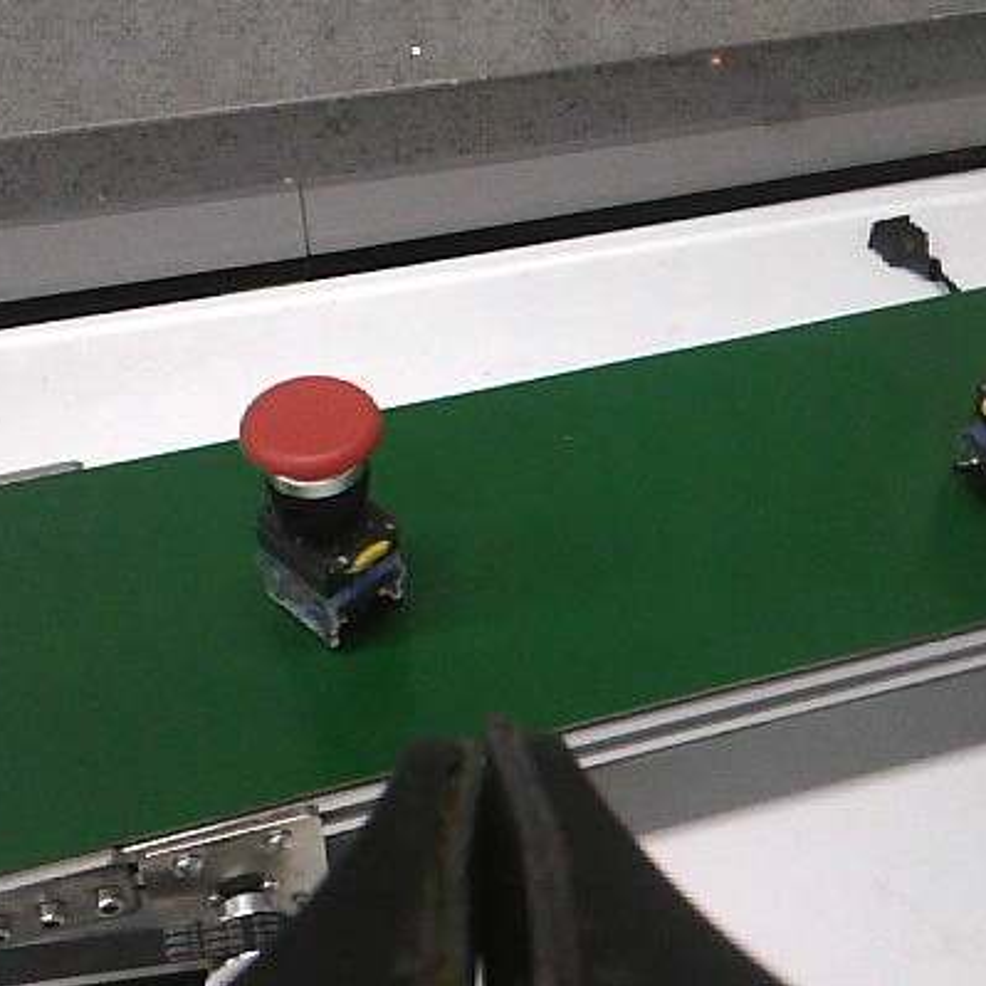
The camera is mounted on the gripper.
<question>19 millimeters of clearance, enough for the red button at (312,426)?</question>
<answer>no</answer>
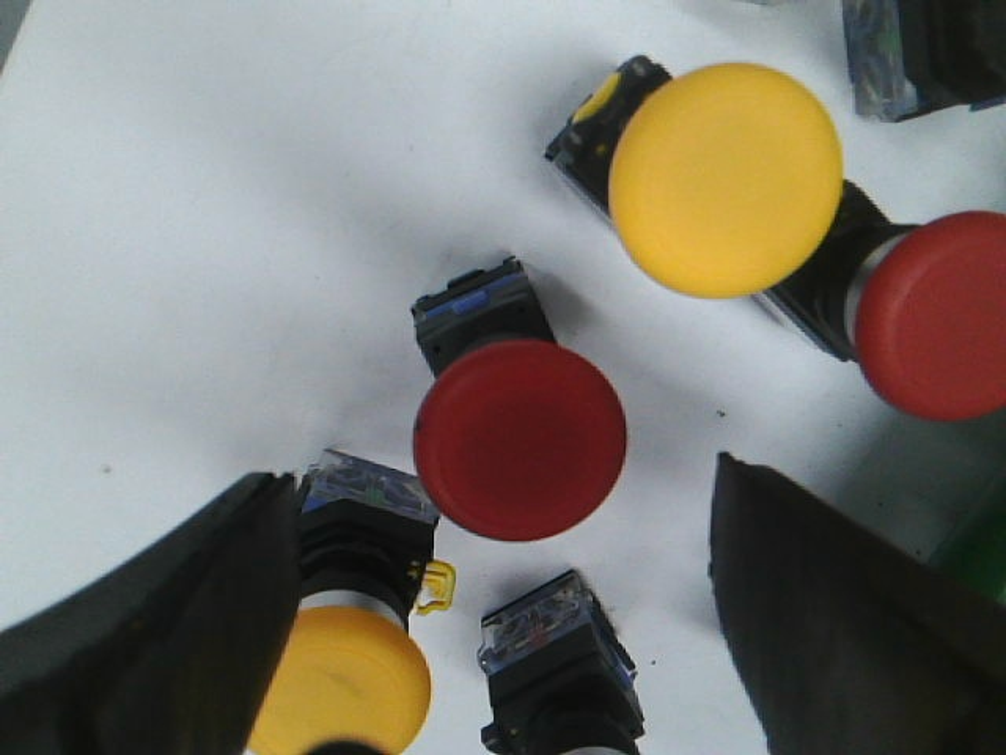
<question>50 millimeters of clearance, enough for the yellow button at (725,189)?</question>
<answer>yes</answer>
